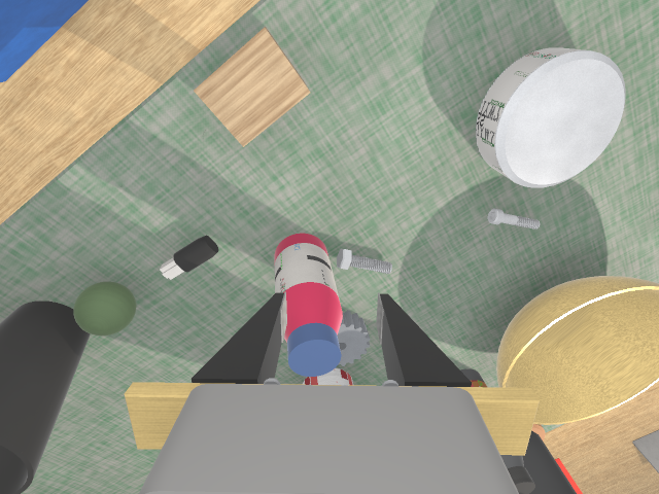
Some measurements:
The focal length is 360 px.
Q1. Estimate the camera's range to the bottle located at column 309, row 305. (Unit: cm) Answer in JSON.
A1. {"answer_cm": 21.6}

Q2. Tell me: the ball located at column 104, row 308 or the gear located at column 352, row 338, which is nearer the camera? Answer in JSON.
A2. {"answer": "ball"}

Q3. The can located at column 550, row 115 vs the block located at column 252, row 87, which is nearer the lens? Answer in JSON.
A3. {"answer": "block"}

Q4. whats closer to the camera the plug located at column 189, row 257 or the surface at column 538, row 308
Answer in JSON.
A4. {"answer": "plug located at column 189, row 257"}

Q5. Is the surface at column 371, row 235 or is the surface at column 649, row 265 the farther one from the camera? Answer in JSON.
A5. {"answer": "surface at column 649, row 265"}

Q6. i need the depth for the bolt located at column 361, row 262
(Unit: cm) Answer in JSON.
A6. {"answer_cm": 29.2}

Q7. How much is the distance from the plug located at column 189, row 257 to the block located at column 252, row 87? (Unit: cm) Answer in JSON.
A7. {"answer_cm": 13.4}

